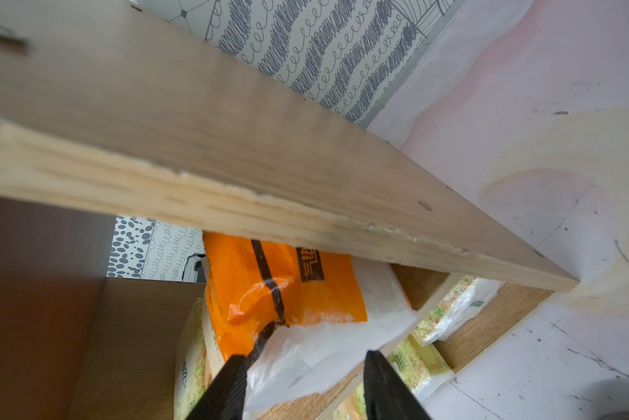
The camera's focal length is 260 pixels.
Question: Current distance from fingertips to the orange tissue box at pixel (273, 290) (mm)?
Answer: 29 mm

